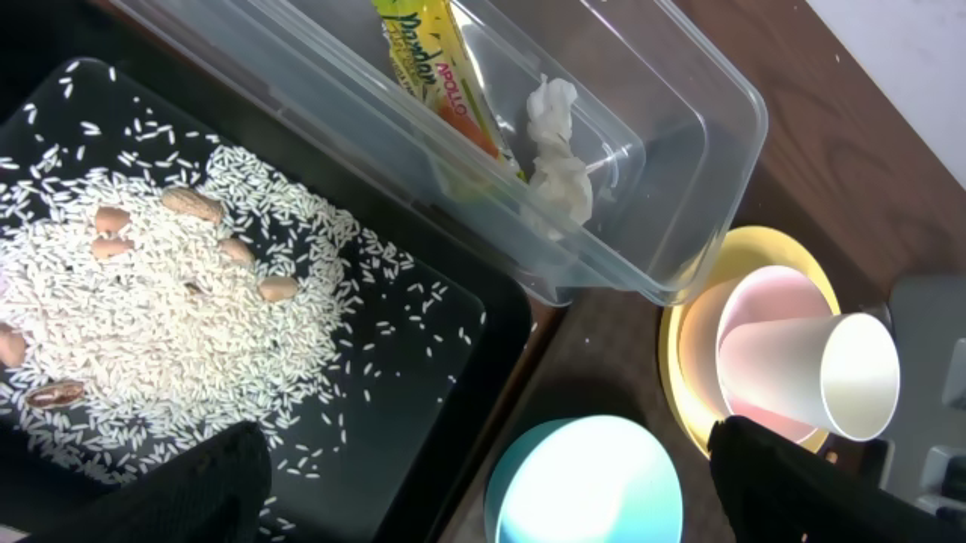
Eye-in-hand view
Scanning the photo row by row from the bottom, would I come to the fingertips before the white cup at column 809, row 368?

Yes.

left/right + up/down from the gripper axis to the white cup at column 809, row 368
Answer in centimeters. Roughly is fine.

It's 19 cm right and 10 cm down in the gripper's frame.

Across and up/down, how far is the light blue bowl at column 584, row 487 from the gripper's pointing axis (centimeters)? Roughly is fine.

Move 6 cm right and 18 cm down.

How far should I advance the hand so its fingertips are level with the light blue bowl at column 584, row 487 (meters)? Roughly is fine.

0.14 m.

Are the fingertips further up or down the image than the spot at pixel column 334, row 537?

In the image, the fingertips appear further up.

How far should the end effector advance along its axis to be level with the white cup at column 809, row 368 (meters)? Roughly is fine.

0.16 m more.

